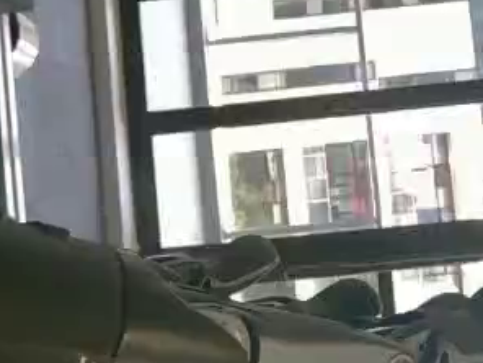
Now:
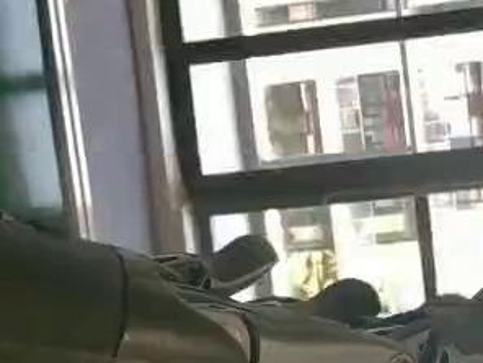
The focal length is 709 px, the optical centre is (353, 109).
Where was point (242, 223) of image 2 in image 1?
hidden
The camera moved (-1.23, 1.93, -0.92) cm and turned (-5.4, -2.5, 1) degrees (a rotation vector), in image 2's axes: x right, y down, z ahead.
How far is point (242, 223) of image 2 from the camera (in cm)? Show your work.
Match in image 1: hidden, so can't triangulate
Depth: about 306.9 cm
